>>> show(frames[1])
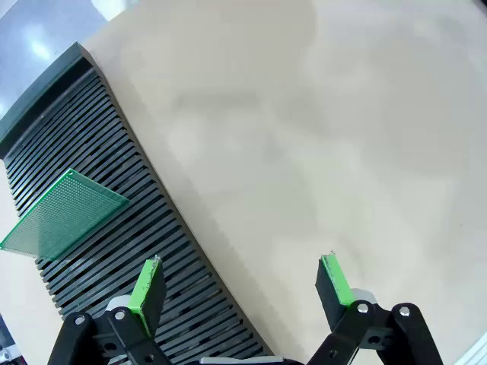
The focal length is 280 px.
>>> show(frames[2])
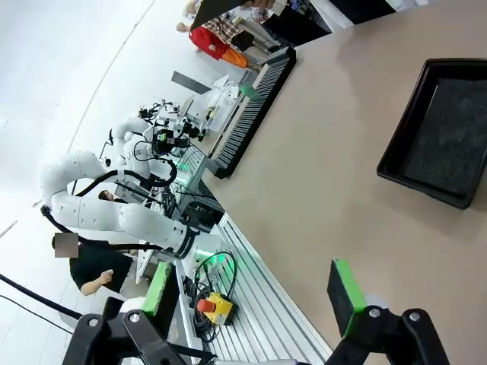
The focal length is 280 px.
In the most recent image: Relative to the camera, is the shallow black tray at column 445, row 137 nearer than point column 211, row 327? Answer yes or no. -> yes
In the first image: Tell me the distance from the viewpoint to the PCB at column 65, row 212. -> 7.8 inches
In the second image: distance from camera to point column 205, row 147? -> 82.0 inches
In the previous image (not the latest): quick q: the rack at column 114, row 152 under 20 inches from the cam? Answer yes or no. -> yes
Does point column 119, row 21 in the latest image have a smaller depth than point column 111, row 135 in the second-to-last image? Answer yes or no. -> no
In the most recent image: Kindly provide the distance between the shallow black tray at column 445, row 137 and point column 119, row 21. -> 205.4 inches
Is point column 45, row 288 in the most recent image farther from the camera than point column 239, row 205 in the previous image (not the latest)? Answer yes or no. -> yes
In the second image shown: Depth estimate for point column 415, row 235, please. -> 10.3 inches
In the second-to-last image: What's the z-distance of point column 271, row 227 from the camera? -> 9.6 inches
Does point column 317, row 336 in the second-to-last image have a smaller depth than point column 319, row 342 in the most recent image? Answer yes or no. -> yes
